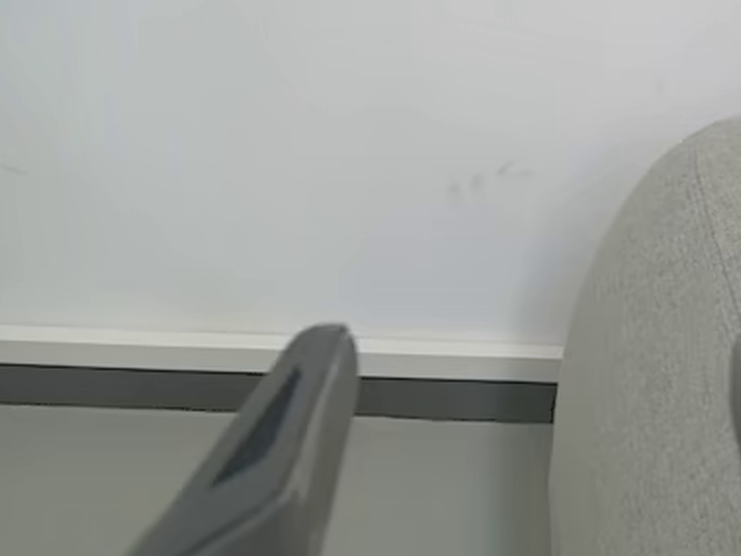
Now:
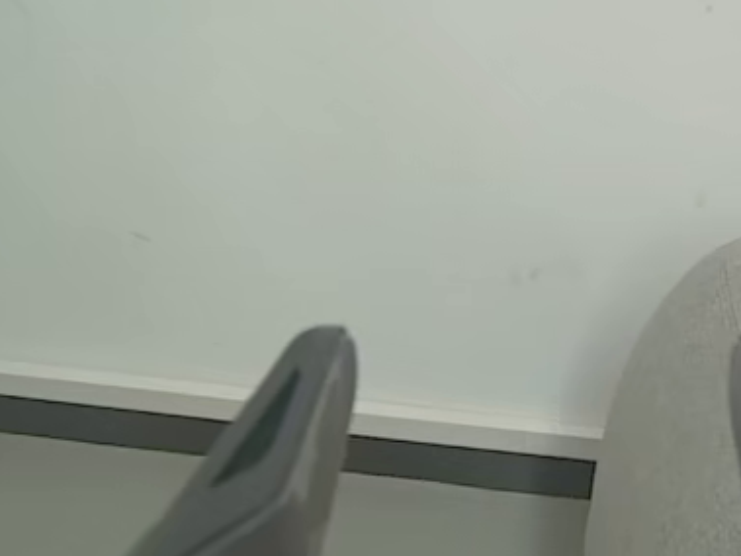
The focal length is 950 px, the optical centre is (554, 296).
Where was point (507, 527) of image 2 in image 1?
[465, 462]
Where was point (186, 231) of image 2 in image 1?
[60, 158]
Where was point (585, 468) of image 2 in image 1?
[545, 392]
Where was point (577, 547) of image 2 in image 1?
[544, 479]
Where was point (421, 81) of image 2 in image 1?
out of view
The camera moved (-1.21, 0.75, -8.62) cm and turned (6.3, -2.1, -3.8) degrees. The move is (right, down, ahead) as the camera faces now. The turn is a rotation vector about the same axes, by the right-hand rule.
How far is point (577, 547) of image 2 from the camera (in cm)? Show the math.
Match in image 1: (544, 479)
Lens distortion: small
Corrected for the turn = (544, 479) rotated by (-6.3, 2.1, 3.8) degrees = (563, 590)
Disparity in y = 590 − 547 = 43 px
Pixels from centre = 590 − 296 = 294 px
Depth = (focal length × move down − pixels from centre × move ahead) ÷ disparity = (950 × 0.75 − 294 × (-8.62)) ÷ 43 = (712.5 − (-2534.28)) ÷ 43 = 3246.78 ÷ 43 = 75.5 cm
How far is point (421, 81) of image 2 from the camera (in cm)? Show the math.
Match in image 1: out of view, so can't triangulate
Depth by eye ≈ 61.5 cm
